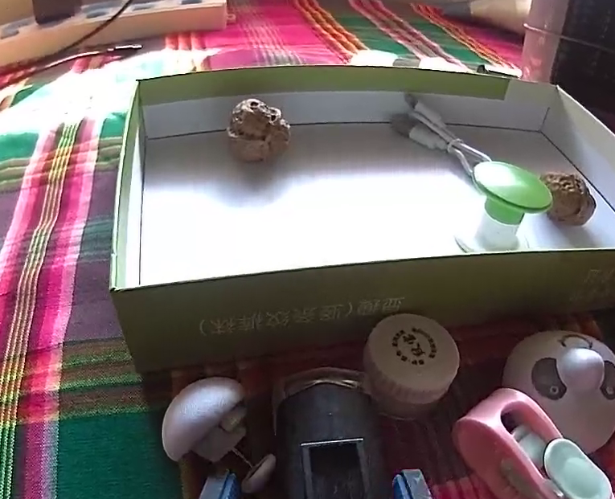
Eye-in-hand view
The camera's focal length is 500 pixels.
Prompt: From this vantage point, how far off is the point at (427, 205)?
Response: 21.4cm

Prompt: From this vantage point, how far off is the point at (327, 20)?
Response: 44.2cm

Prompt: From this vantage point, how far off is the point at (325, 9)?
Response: 47.6cm

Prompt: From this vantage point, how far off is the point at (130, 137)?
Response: 19.0cm

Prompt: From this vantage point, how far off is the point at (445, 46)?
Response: 41.8cm

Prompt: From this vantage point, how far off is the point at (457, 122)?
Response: 27.4cm

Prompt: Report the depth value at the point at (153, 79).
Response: 22.2cm

